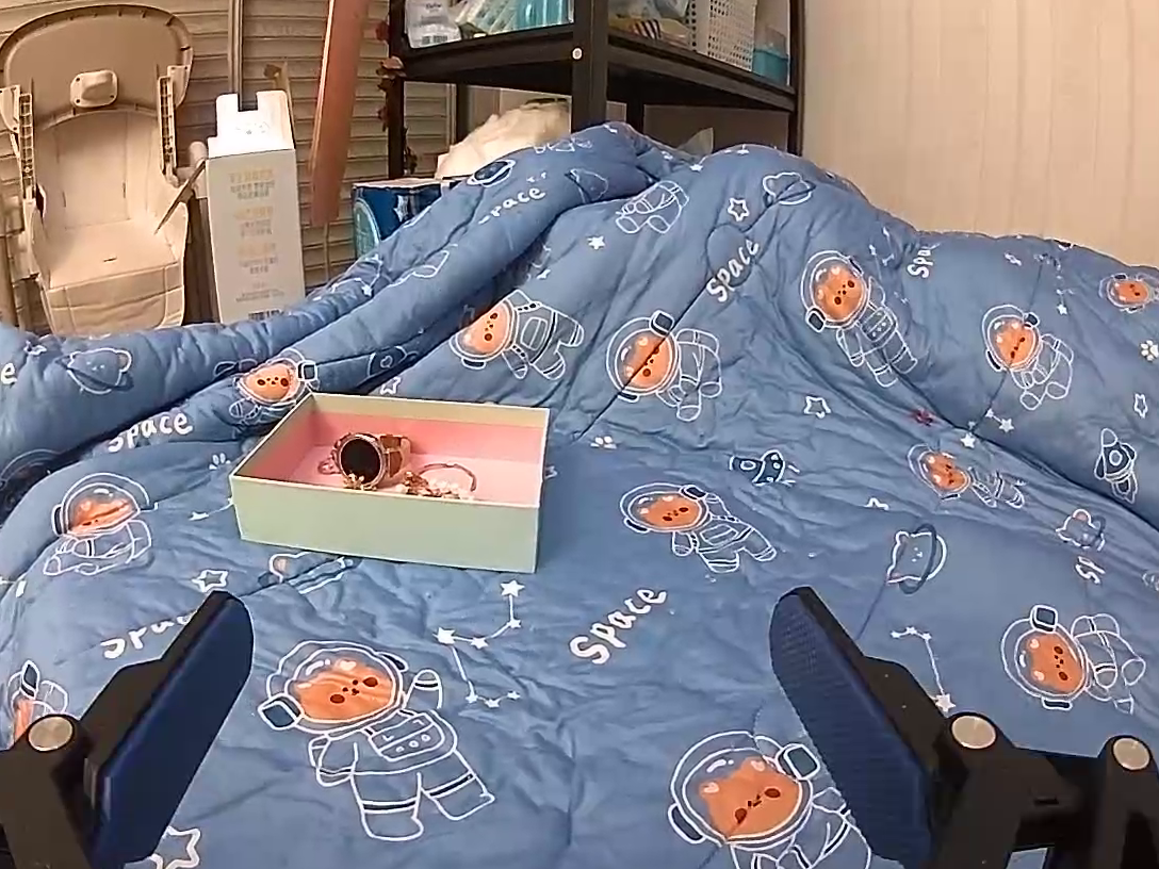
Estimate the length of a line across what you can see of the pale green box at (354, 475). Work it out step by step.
Physical size ≈ 22.2 cm
Endpoints: (237, 466), (541, 491)
Size in the image = √((541 - 237)² + (491 - 466)²) = 305 px
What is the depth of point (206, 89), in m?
1.41
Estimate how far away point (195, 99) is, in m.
1.40
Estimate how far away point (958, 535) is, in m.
0.37
